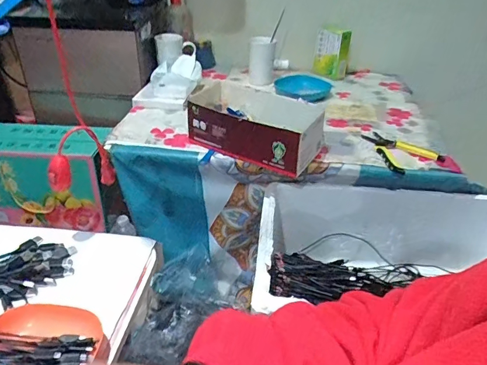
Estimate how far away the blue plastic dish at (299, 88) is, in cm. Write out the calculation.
Edge pixels: (274, 80), (330, 94)
Actual size across the line of sight ≈ 15.6 cm
Size in the image = √((330 - 274)² + (94 - 80)²) = 58 px
Focal length ≈ 410 px
Depth = focal length · actual size / size in the image = 410 · 15.6 / 58 = 110.3 cm
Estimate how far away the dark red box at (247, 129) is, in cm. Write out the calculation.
Edge pixels: (187, 108), (322, 143)
Actual size across the line of sight ≈ 28.4 cm
Size in the image = √((322 - 187)² + (143 - 108)²) = 139 px
Depth = focal length · actual size / size in the image = 410 · 28.4 / 139 = 83.8 cm
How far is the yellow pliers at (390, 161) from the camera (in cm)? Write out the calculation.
Edge pixels: (361, 134), (444, 161)
Actual size across the line of sight ≈ 18.3 cm
Size in the image = √((444 - 361)² + (161 - 134)²) = 87 px
Depth = focal length · actual size / size in the image = 410 · 18.3 / 87 = 86.2 cm
